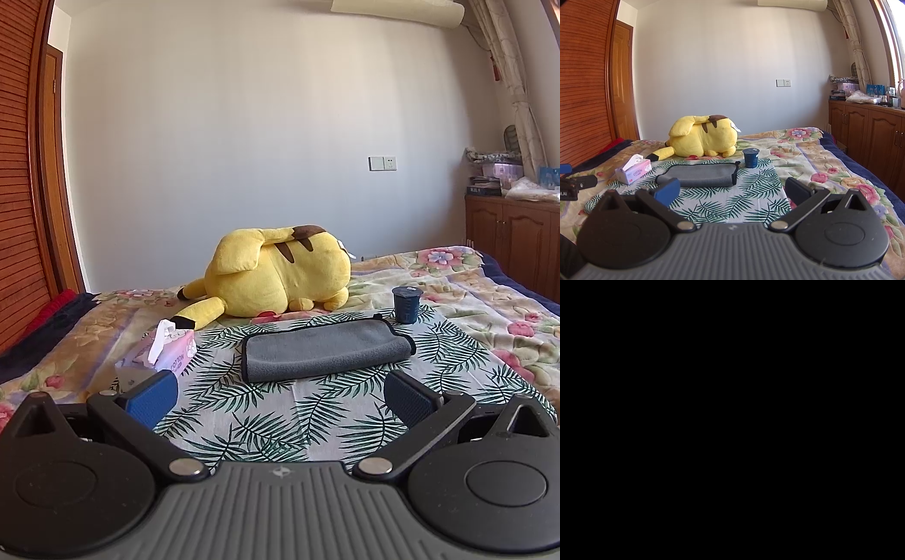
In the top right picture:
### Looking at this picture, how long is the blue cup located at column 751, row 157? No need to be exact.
81 mm

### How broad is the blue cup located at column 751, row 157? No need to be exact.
53 mm

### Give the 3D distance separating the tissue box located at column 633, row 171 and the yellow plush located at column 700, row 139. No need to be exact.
390 mm

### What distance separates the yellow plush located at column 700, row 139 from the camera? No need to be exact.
829 mm

